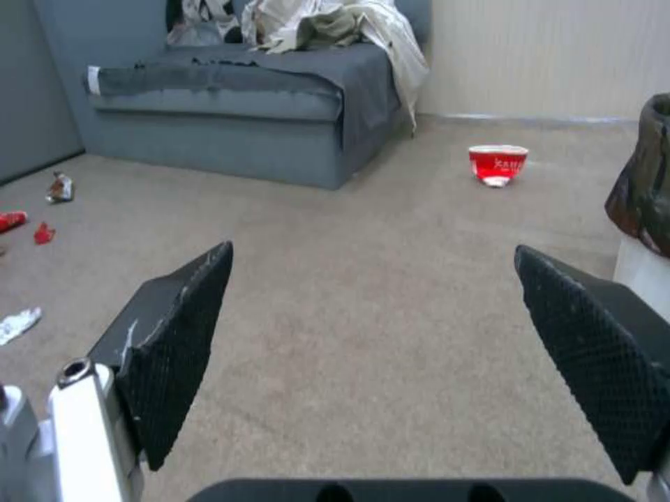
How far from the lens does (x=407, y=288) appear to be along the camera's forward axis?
0.665m

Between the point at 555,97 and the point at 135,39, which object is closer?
the point at 555,97

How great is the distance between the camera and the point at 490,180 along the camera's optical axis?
1002mm

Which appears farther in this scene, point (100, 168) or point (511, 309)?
point (100, 168)

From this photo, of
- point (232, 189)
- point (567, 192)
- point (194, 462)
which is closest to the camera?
point (194, 462)

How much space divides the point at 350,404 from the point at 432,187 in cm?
69.3

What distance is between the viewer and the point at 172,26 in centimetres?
172.5

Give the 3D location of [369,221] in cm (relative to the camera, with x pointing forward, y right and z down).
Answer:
(89.1, 9.0, -6.7)

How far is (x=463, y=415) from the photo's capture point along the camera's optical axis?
0.443m

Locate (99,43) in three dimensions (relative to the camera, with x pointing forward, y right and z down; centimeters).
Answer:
(148.5, -102.8, -69.9)

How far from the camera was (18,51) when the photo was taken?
4.628 ft

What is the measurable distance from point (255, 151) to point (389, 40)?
0.541m

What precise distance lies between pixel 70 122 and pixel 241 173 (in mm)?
1043

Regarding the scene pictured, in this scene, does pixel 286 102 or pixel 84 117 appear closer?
pixel 286 102

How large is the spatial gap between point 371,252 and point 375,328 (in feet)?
0.706

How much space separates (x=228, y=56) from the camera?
117.3cm

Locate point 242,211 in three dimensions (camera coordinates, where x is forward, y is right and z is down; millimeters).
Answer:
(982, -263, -96)

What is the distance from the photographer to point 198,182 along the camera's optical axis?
3.986ft

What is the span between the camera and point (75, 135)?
1.636m

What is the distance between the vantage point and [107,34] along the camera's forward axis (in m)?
1.507

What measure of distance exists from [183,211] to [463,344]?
2.812 ft

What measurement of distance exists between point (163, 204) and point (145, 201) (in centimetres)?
9.0

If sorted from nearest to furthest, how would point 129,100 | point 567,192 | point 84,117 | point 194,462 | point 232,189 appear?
point 194,462
point 567,192
point 232,189
point 129,100
point 84,117
